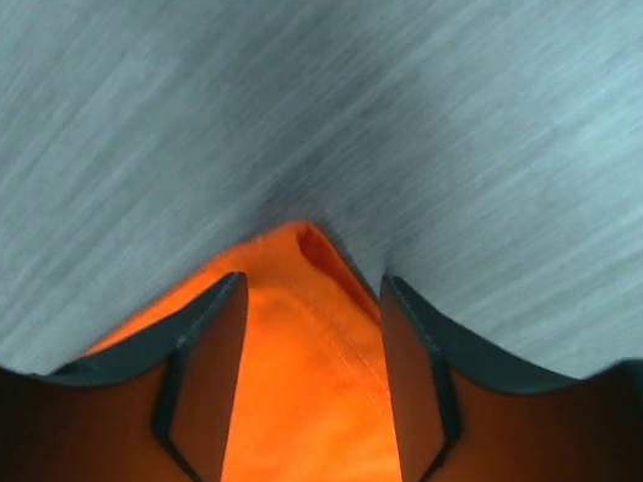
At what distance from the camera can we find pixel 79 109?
0.146 m

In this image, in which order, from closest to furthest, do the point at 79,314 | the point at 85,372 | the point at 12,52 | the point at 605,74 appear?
the point at 85,372 < the point at 605,74 < the point at 12,52 < the point at 79,314

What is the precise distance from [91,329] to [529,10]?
0.178m

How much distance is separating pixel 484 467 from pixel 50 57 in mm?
154

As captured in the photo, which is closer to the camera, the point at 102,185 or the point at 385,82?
the point at 385,82

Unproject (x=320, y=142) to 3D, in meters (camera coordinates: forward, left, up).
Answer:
(0.138, 0.000, 0.028)

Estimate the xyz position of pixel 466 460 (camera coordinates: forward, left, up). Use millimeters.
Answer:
(65, -20, -30)

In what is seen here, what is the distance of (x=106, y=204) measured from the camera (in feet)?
0.519

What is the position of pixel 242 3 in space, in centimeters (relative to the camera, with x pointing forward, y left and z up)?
(12.6, 2.1, 6.4)

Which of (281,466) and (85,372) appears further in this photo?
(281,466)

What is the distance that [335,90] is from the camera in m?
0.131

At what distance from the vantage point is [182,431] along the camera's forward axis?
81mm

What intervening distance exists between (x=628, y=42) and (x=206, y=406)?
130 millimetres

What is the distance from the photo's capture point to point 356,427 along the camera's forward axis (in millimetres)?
175

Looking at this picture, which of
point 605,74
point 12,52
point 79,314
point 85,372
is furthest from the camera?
point 79,314

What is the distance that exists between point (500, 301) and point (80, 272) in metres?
0.144

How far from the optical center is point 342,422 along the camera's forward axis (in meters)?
0.176

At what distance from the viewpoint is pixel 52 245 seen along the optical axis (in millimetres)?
169

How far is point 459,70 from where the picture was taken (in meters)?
0.124

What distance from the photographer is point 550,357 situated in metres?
0.153

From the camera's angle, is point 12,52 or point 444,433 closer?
point 444,433

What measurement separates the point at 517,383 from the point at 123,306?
0.146m

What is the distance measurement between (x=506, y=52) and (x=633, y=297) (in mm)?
81
